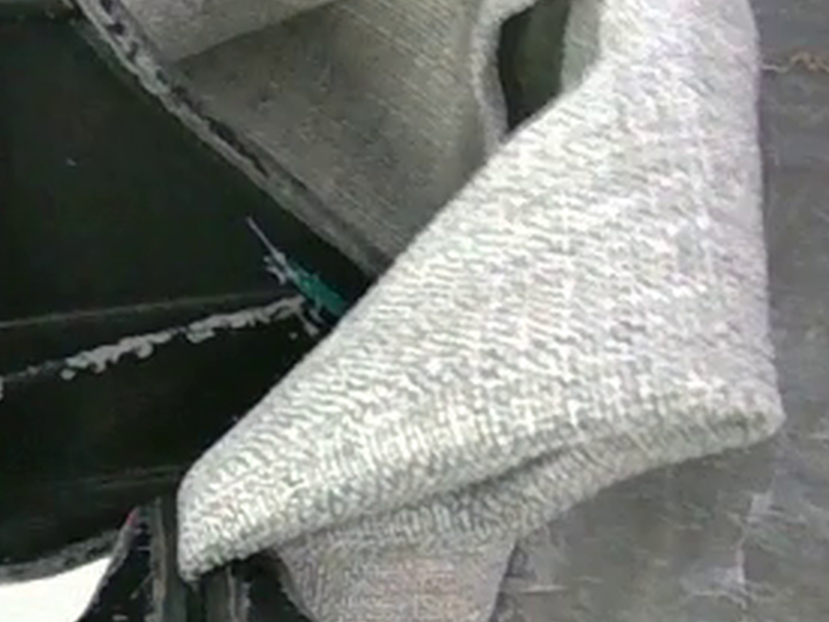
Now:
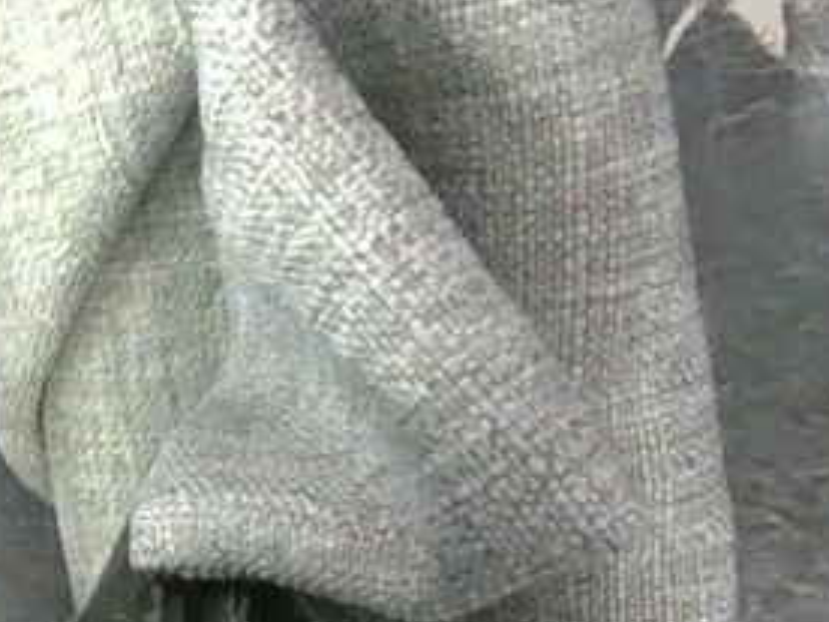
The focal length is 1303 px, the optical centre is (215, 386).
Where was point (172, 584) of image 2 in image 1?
on the gripper
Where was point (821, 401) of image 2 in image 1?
hidden
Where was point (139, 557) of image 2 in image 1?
moved
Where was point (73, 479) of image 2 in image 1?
out of view
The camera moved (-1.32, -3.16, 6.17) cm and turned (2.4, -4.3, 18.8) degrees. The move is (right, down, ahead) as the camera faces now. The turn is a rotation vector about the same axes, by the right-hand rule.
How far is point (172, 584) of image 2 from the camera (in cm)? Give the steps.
Match in image 1: it moves with the camera, so can't triangulate
Depth ≈ 11.5 cm
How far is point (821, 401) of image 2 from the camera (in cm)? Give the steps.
Match in image 1: hidden, so can't triangulate
Depth ≈ 12.3 cm
